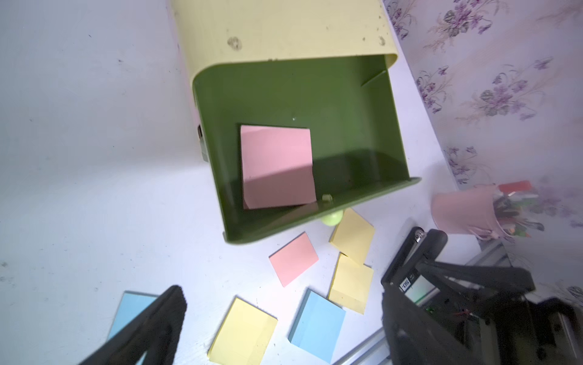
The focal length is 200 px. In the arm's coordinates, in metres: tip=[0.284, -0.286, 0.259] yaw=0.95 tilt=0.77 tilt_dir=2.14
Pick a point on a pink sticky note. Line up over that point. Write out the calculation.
Pink sticky note: at (292, 260)
Spot straight below the gripper: (235, 251)
Gap right in the image ≈ 0.095 m
Gap up in the image ≈ -0.017 m
Image right, in the arm's axes = (cos(yaw), sin(yaw)) = (cos(0.95), sin(0.95)) = (0.582, 0.813)
Image up, in the arm's axes = (-sin(yaw), cos(yaw)) = (-0.813, 0.582)
Move = gap right * image right + gap up * image up = 0.095 * (0.582, 0.813) + (-0.017) * (-0.813, 0.582) = (0.069, 0.067) m
Goal = tip + move = (0.284, -0.286) + (0.069, 0.067) = (0.353, -0.219) m
Distance to move = sqrt(0.069^2 + 0.067^2) = 0.096 m
Lined up already (within 0.02 m)? 0.096 >= 0.02, so no
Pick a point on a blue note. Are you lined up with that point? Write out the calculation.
Blue note: at (314, 332)
Spot straight below the gripper: (235, 251)
Gap right in the image ≈ 0.131 m
Gap up in the image ≈ -0.121 m
Image right, in the arm's axes = (cos(yaw), sin(yaw)) = (cos(0.95), sin(0.95)) = (0.582, 0.813)
Image up, in the arm's axes = (-sin(yaw), cos(yaw)) = (-0.813, 0.582)
Move = gap right * image right + gap up * image up = 0.131 * (0.582, 0.813) + (-0.121) * (-0.813, 0.582) = (0.175, 0.036) m
Goal = tip + move = (0.284, -0.286) + (0.175, 0.036) = (0.459, -0.250) m
Distance to move = sqrt(0.175^2 + 0.036^2) = 0.179 m
Lined up (within 0.02 m)? 0.179 >= 0.02, so no
